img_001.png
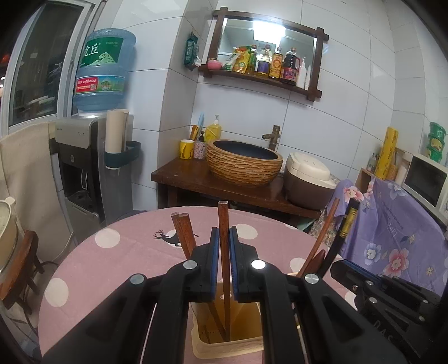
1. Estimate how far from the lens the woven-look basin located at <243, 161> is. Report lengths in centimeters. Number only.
68.2
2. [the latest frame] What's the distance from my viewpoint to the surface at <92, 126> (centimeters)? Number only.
46.5
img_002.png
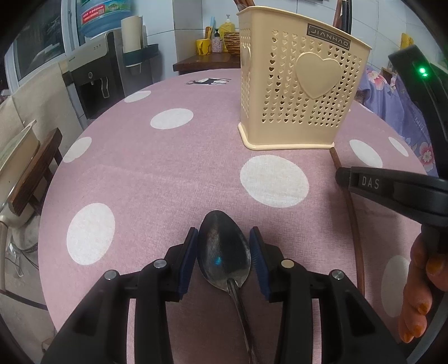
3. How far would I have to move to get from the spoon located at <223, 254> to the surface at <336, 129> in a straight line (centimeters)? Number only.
20.0
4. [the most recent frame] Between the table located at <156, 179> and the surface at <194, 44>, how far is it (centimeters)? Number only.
100.3
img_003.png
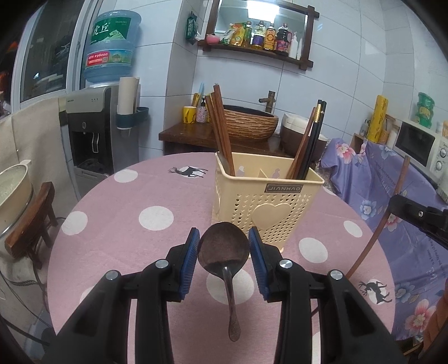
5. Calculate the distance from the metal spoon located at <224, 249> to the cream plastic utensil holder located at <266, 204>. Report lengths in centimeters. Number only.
10.8
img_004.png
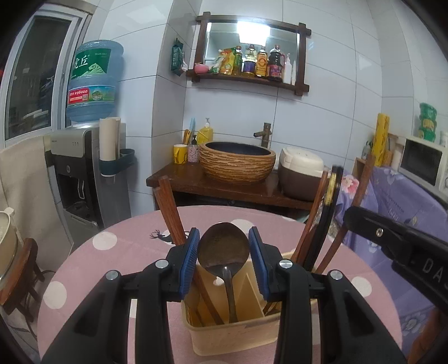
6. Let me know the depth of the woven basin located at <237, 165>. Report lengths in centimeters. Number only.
70.0
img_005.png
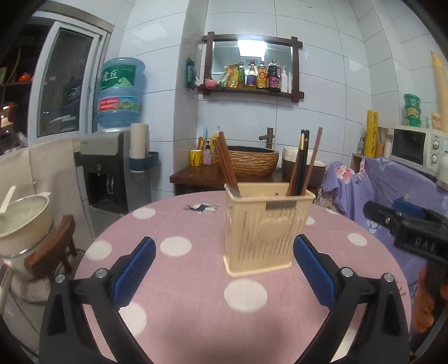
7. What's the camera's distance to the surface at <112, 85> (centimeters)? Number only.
59.8
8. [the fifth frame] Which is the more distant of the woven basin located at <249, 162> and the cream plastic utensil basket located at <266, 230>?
woven basin
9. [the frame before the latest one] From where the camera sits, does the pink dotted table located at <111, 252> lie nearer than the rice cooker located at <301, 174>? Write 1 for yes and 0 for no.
1
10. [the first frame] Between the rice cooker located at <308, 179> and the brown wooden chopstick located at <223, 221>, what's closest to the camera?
brown wooden chopstick
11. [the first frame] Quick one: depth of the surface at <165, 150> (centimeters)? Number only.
83.3
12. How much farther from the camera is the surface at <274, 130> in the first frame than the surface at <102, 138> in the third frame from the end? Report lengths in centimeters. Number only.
31.9
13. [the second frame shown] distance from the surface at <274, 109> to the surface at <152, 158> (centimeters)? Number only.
14.7
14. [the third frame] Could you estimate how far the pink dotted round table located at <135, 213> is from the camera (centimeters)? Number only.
31.3
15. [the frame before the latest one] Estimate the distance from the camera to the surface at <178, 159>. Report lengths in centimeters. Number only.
98.2
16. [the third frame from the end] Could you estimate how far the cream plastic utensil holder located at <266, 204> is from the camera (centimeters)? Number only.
20.4
